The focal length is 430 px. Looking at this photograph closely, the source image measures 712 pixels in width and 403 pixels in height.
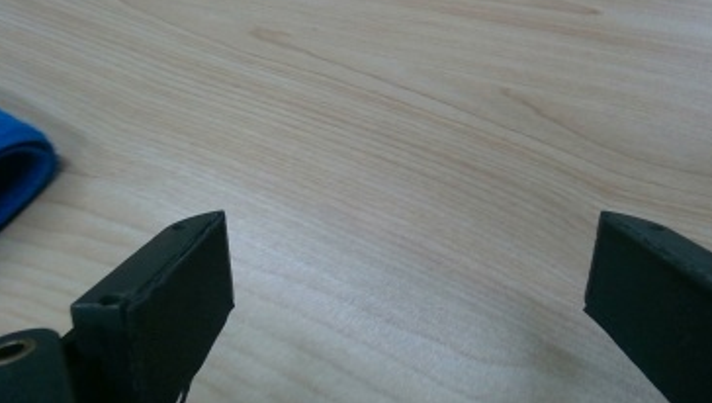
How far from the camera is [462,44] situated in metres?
0.178

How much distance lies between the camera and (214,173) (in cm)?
16.1

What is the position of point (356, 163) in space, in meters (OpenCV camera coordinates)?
(0.001, -0.014, 0.155)

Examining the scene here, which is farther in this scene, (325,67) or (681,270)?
(325,67)

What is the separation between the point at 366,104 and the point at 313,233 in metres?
0.058

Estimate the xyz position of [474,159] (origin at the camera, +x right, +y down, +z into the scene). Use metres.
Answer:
(0.042, -0.015, 0.149)

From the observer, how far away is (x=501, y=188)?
142mm

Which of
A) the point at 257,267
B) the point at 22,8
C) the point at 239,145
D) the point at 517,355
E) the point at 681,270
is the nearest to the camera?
the point at 681,270

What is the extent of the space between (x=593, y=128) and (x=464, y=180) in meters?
0.052

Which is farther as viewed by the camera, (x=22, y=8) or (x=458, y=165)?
(x=22, y=8)

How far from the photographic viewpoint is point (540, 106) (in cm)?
15.6

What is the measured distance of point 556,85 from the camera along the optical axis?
16.1 cm

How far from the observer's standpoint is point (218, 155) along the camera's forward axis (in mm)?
165

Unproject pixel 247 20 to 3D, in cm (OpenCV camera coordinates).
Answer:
(-5.1, -8.6, 20.4)

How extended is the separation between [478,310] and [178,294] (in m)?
0.084

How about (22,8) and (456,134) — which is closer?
(456,134)

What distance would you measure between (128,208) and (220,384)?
0.248 ft

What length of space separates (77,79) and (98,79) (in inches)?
0.43

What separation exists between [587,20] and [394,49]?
0.083 meters

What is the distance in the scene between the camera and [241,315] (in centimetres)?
13.2

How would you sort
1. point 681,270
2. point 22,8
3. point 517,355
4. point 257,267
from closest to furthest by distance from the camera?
point 681,270 < point 517,355 < point 257,267 < point 22,8

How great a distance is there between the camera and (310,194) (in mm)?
151

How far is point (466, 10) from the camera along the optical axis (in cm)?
18.8
